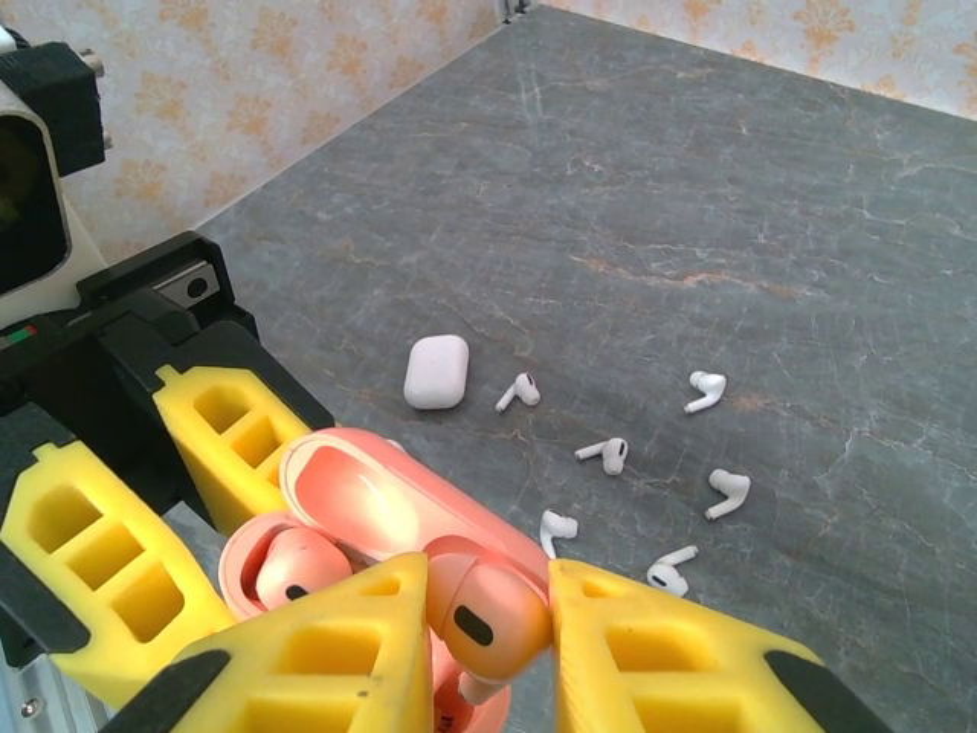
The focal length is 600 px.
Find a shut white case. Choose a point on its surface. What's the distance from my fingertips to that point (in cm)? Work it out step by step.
Where the fingertips would meet: at (497, 586), depth ~ 9.3 cm
Shut white case: at (438, 371), depth ~ 42.8 cm
Ahead = object depth - fingertip depth = 42.8 - 9.3 = 33.5 cm
Right of the fingertips ~ -4.0 cm
Down from the fingertips ~ -2.8 cm
Straight-line distance = sqrt(ahead**2 + right**2 + down**2) = sqrt(33.5**2 + (-4.0)**2 + (-2.8)**2) = 33.9 cm
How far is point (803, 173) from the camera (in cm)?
49.6
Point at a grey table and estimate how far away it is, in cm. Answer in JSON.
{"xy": [794, 200], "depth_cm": 47.9}
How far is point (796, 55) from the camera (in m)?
0.591
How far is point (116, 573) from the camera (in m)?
0.111
